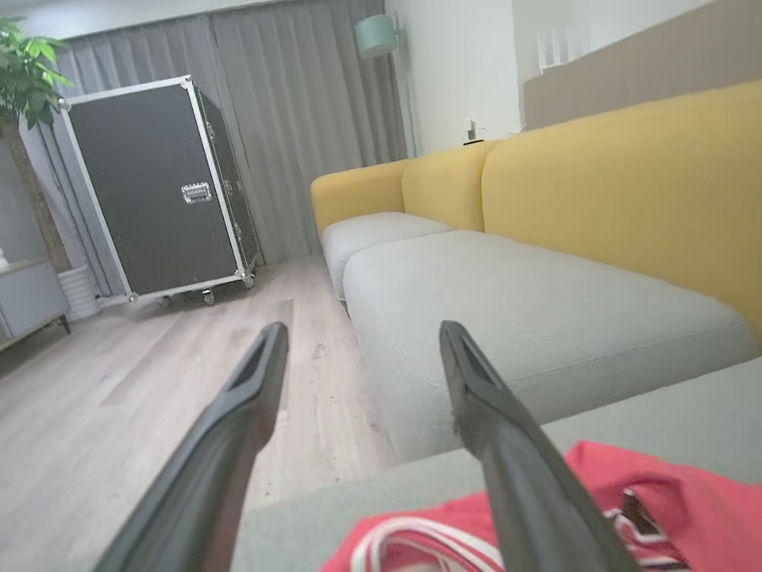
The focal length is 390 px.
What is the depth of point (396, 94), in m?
3.355
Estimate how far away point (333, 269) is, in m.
1.903
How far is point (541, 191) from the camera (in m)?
1.153
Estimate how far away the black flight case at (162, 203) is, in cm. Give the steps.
Real size ≈ 116.7 cm
Edge pixels: (130, 87), (187, 293)
Size in the image = √((187 - 130)² + (293 - 87)²) = 214 px
Depth = focal length · real size / size in the image = 390 · 116.7 / 214 = 212.7 cm
